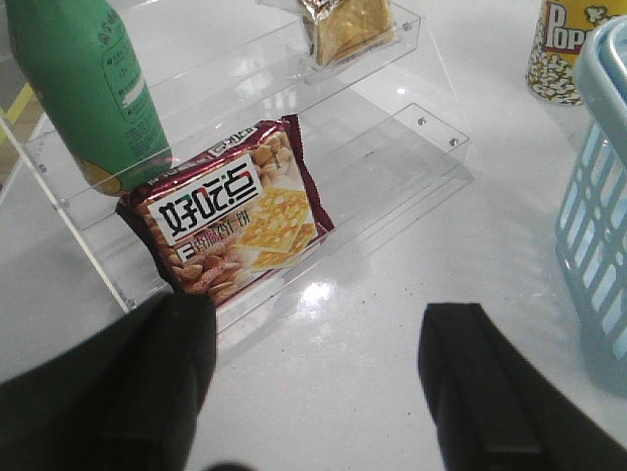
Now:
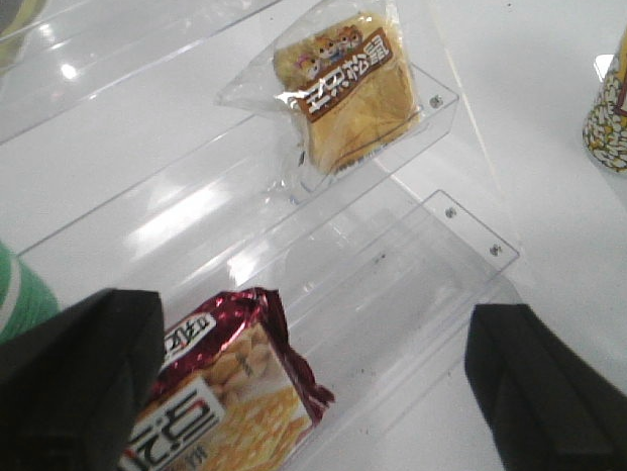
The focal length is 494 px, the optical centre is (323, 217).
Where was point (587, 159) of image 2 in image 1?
[528, 94]
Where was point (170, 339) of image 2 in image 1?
[228, 140]
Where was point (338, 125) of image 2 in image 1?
[337, 26]
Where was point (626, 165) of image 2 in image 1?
[555, 92]
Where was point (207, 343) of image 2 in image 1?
[252, 138]
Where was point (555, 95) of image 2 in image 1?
[507, 54]
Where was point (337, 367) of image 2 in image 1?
[336, 217]
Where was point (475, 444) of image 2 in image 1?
[434, 258]
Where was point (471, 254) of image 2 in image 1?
[437, 151]
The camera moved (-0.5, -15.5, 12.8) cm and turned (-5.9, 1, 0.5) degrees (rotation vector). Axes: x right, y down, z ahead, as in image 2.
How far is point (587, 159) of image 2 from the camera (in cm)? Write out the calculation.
Match in image 1: (528, 94)
Lens distortion: small
With the camera's turn undone = (528, 94) rotated by (5.9, -1, -0.5) degrees = (523, 38)
Disparity in y = 38 - 159 = -121 px
Pixels from centre = 38 - 217 = -179 px
Depth = (focal length * move down - pixels from centre * move ahead) / disparity = (494 * (-15.5) - (-179) * 12.8) / (-121) = (-7657 - (-2291.2)) / (-121) = -5365.8 / (-121) = 44.3 cm
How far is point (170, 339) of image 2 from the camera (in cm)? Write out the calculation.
Match in image 1: (228, 140)
Lens distortion: small
With the camera's turn undone = (228, 140) rotated by (5.9, -1, -0.5) degrees = (216, 87)
Disparity in y = 87 - 339 = -252 px
Pixels from centre = 87 - 217 = -130 px
Depth = (focal length * move down - pixels from centre * move ahead) / disparity = (494 * (-15.5) - (-130) * 12.8) / (-252) = (-7657 - (-1664)) / (-252) = -5993 / (-252) = 23.8 cm
